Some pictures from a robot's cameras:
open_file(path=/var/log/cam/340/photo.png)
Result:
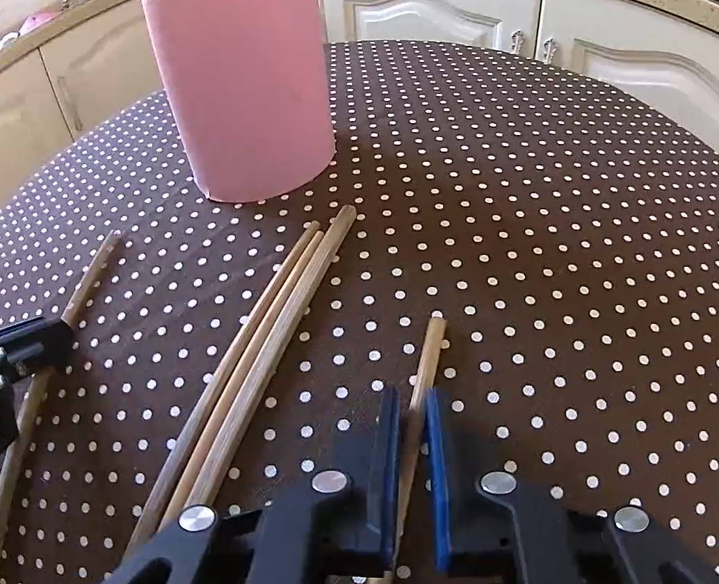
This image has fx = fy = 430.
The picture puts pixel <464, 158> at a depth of 0.215 m.
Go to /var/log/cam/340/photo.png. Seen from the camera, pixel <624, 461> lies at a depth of 0.108 m.
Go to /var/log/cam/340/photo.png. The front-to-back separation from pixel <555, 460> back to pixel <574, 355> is 0.022 m.
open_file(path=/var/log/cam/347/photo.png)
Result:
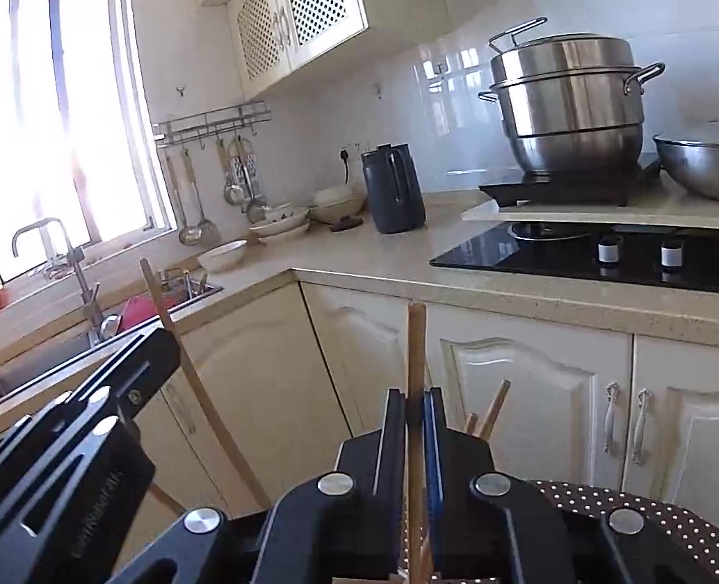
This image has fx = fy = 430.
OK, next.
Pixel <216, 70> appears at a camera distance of 1.410 m.
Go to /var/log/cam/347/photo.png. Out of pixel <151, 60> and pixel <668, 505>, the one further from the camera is pixel <151, 60>.
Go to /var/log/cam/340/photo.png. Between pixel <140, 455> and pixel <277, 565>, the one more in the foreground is pixel <277, 565>.
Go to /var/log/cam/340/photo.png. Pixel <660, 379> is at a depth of 0.123 m.
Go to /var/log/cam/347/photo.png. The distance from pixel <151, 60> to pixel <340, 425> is 1.410 m.
